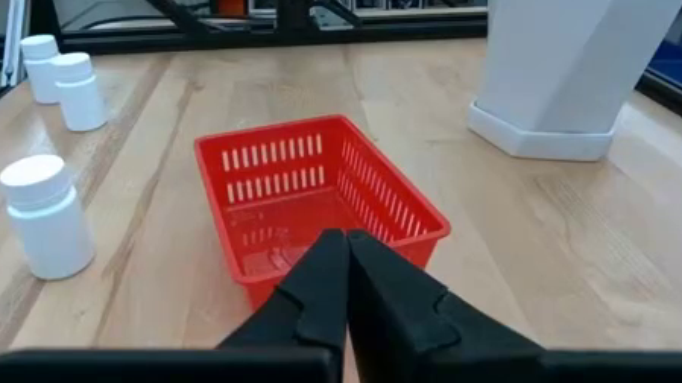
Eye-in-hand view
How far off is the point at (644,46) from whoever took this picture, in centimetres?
Approx. 37.2 cm

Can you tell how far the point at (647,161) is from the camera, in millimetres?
Approx. 428 mm

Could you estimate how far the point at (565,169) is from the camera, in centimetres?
Approx. 41.7 cm

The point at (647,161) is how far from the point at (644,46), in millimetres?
Approx. 103 mm

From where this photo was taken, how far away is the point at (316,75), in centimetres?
Approx. 59.9 cm

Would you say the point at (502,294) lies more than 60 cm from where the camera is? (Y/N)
N

